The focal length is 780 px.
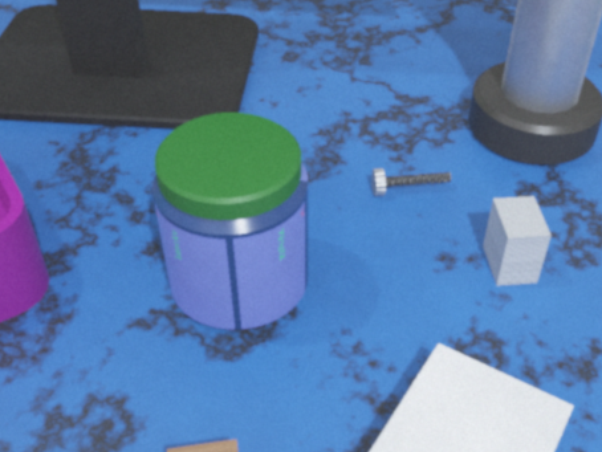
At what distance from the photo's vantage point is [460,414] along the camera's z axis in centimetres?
38.0

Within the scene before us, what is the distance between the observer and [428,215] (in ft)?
1.733

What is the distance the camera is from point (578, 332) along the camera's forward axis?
45.3 cm

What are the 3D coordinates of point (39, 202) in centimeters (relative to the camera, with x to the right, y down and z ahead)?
(-17.8, -1.6, 54.1)

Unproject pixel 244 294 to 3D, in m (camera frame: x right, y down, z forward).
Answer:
(-0.031, 0.038, 0.431)

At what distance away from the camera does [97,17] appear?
602mm

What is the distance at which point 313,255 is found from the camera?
0.502 meters

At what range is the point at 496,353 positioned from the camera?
0.442 m

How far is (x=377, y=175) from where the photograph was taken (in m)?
0.531

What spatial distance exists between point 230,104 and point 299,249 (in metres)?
0.210

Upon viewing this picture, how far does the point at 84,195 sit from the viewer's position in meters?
0.546

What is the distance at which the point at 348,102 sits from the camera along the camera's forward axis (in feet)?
2.058

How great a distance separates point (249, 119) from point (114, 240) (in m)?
0.138

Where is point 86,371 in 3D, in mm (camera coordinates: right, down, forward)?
(-118, 81, 437)
